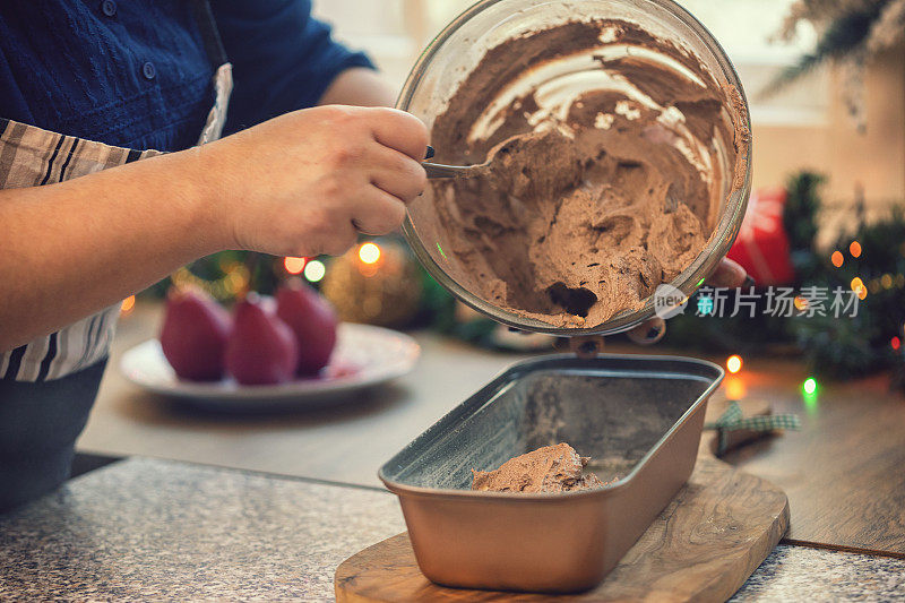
How far away from the viewer does the white plate located at [337, 379] sit?
Answer:
124.9 centimetres.
How far away from the viewer does the green ribbon located at [748, 424] sit?
Answer:
107.3 centimetres.
How far away from the viewer does the metal spoon located at [454, 169] sit?
Answer:
92.3 centimetres.
How far away from the viewer does the red poached pear located at [308, 324] sit?
Answer:
126.8 centimetres.
How far away from the viewer does the spot at pixel [586, 22] sit?
Answer:
94.5 centimetres.
How far away from the viewer does the spot at pixel [276, 96] sit?
Answer:
112.6 centimetres.
